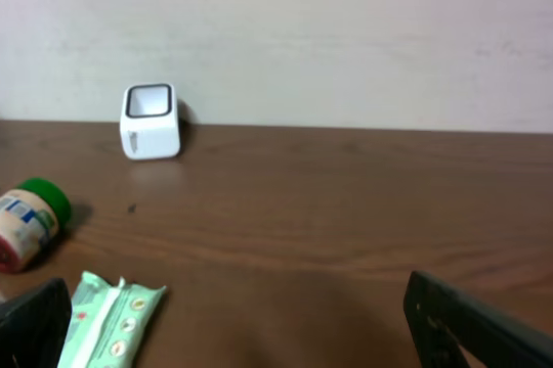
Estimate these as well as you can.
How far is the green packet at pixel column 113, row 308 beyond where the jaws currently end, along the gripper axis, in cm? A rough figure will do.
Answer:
about 13 centimetres
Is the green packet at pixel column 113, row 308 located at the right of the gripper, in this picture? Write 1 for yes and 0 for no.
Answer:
0
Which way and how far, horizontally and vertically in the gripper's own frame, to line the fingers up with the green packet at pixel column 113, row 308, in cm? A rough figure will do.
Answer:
10 centimetres left, then 13 centimetres down
